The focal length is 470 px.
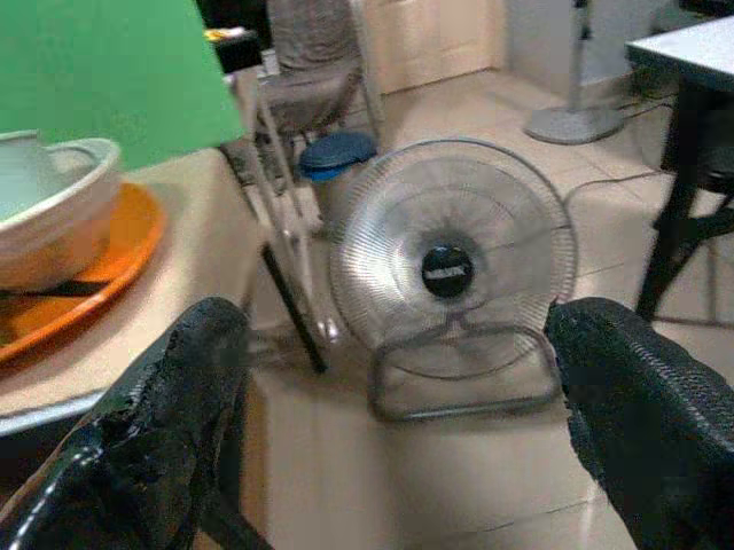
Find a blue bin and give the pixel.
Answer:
(335, 155)

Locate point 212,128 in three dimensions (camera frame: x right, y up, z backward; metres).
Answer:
(-0.165, 0.150, -0.493)

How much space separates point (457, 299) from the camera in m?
0.799

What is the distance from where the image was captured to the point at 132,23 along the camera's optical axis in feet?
1.397

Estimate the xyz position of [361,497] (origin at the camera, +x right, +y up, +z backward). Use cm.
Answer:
(-1.1, -41.0, -83.5)

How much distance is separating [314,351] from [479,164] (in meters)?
0.529

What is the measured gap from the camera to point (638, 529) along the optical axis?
7.3 cm

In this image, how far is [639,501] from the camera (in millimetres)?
71

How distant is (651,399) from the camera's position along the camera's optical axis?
66 mm

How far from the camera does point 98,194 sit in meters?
0.296

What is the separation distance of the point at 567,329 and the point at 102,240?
1.060ft

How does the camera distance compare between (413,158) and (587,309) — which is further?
(413,158)

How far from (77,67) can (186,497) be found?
1.644ft

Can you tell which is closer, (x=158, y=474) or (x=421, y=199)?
(x=158, y=474)

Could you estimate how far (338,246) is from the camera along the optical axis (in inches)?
33.54

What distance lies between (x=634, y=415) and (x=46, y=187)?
0.344 m

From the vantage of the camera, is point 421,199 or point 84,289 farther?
point 421,199

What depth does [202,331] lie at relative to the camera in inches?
3.20
